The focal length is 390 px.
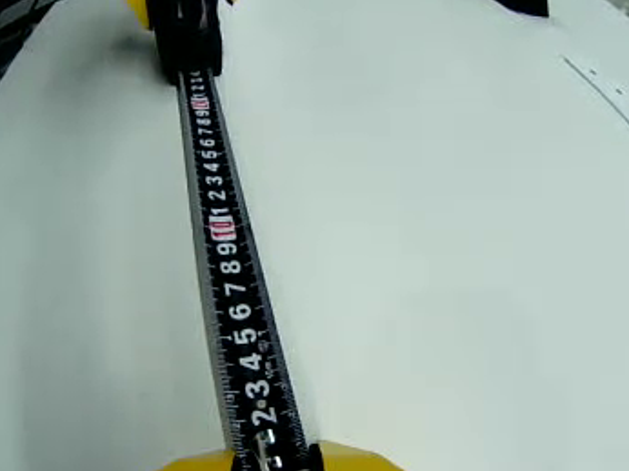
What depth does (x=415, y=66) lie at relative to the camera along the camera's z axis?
0.26 metres

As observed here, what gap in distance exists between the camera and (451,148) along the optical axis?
21.0 cm

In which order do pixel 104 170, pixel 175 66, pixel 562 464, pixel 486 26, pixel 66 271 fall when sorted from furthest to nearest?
pixel 486 26, pixel 175 66, pixel 104 170, pixel 66 271, pixel 562 464

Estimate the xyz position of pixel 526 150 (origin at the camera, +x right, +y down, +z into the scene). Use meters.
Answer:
(0.135, -0.056, 0.216)

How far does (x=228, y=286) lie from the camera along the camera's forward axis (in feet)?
0.48

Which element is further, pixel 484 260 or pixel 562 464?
pixel 484 260

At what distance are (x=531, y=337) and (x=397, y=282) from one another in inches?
2.63

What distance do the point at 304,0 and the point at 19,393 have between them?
1.288ft

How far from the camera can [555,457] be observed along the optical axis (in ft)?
0.38

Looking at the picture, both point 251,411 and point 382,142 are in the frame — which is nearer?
point 251,411

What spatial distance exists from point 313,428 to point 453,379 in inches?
2.25

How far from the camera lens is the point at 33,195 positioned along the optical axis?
7.35 inches

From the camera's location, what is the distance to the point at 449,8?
35.1 cm

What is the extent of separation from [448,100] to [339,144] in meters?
0.09

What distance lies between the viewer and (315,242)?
17.0 cm

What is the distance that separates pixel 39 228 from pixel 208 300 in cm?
11.6

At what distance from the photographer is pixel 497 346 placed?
0.471 feet

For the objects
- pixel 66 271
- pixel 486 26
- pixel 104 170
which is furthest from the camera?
pixel 486 26

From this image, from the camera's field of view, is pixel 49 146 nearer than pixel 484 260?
No

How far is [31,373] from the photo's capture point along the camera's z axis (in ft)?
0.42

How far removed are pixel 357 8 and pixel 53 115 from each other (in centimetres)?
28.7

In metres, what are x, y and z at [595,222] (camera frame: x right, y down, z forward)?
(0.169, -0.012, 0.186)

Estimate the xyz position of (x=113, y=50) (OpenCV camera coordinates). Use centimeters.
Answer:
(-17.7, -17.6, 29.1)
